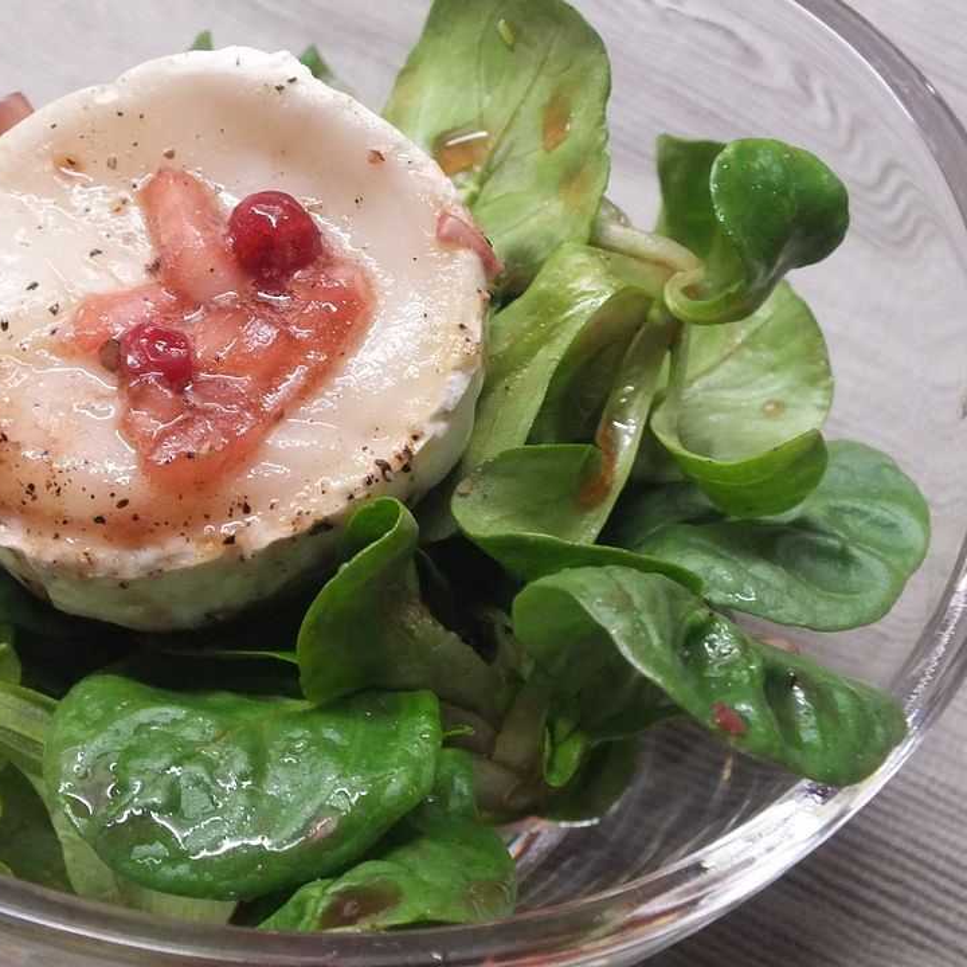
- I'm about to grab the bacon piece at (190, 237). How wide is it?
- 0.7 centimetres
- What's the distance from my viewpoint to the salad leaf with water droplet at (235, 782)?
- 16.7 centimetres
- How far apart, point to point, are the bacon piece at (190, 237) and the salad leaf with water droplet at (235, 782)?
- 5.3 centimetres
